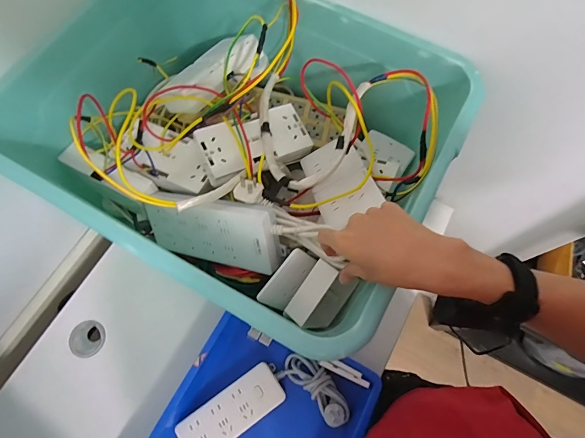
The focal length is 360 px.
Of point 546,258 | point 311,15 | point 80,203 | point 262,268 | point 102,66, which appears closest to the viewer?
point 80,203

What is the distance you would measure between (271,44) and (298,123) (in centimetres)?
16.1

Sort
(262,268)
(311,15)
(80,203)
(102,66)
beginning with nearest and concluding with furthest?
(80,203) < (262,268) < (311,15) < (102,66)

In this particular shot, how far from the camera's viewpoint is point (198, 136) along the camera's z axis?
0.556 meters

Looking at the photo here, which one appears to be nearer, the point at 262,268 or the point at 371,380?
the point at 262,268

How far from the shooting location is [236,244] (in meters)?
0.507

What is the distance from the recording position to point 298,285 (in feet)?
1.588

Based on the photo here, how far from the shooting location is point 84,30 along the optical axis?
0.572 m

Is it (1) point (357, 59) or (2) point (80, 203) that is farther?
(1) point (357, 59)

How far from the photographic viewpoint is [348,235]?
0.364m

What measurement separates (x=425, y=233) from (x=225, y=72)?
41.2cm

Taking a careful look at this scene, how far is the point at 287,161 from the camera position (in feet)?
1.918

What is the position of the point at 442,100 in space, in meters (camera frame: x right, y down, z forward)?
(0.220, -0.173, 0.530)

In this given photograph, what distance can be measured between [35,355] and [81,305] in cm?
11.5

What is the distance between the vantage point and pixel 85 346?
68.4 centimetres

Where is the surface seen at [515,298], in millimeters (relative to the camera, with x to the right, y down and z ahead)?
(199, 71, 324)

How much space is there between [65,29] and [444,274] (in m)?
0.634

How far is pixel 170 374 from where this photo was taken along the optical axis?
27.73 inches

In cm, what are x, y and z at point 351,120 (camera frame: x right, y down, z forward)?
(7.9, -13.2, 48.2)

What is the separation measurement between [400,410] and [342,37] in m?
0.555

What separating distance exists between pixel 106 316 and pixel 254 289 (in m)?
0.372

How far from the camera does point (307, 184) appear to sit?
1.644 feet

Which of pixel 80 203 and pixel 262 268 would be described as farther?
pixel 262 268
